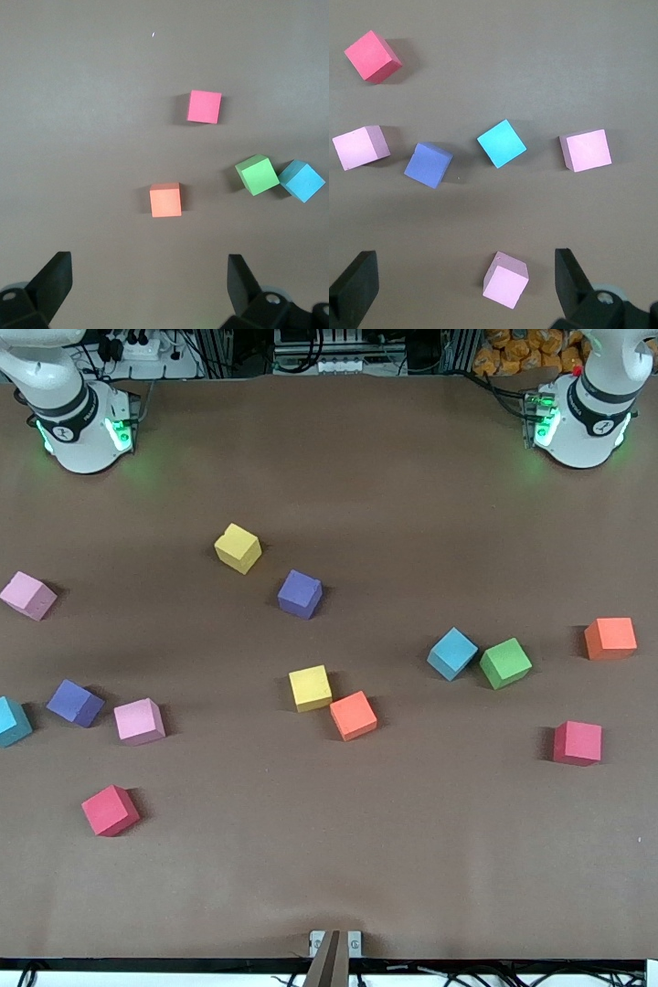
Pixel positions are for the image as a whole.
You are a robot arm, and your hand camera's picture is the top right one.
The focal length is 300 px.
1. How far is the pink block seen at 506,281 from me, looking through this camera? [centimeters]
51.2 centimeters
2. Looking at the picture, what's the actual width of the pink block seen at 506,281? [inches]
2.7 inches
